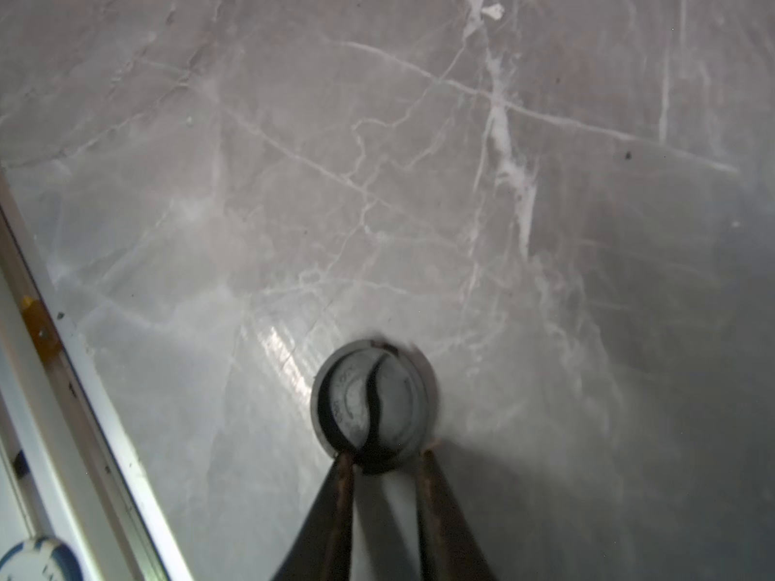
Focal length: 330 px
In the wrist camera image, what side-to-side and up-down translation aligns the tool tip with the blur-smeared round plug at [398, 397] in inches?
Right: 0.1 inches; up: 0.5 inches
Report the distance the blur-smeared round plug at [398, 397] lies ahead of the fingertips along the gripper's heading. [inches]
0.5 inches
